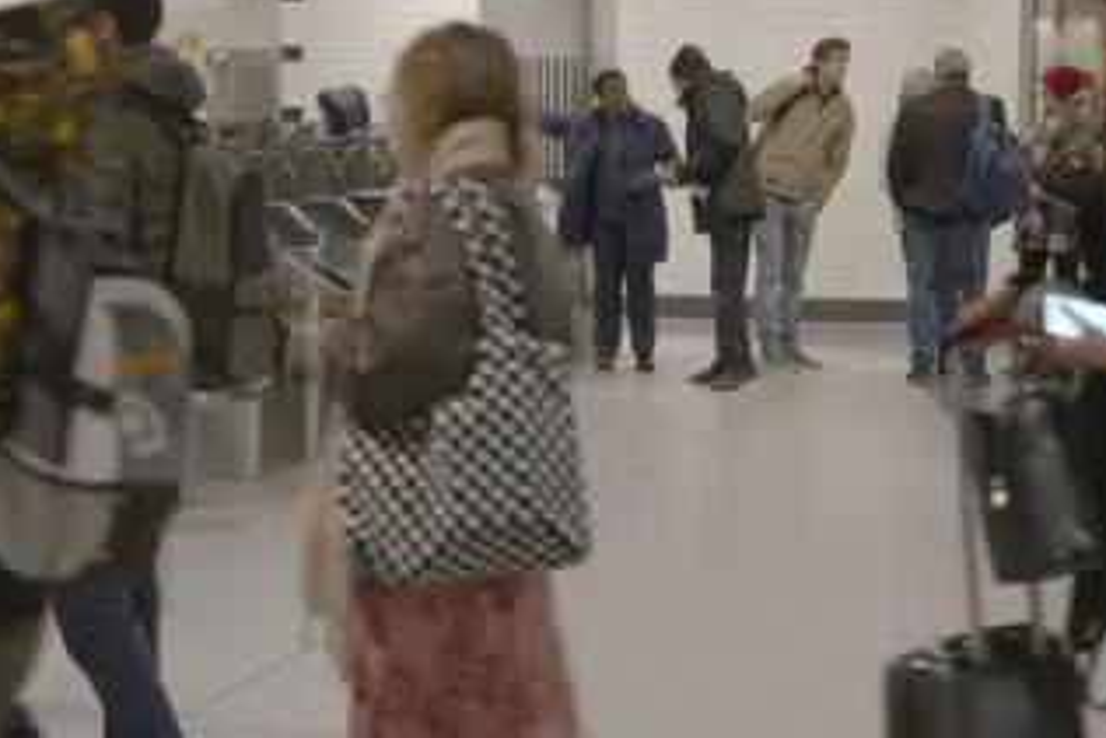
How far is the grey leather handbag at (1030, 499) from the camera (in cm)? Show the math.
Endpoints: (1013, 393), (1059, 576)
Physical size ≈ 28.7 cm
Size in pixels = √((1059 − 1013)² + (576 − 393)²) = 189 px
Focal length ≈ 2510 px
Depth = focal length × physical size ÷ size in pixels = 2510 × 28.7 ÷ 189 = 381.1 cm
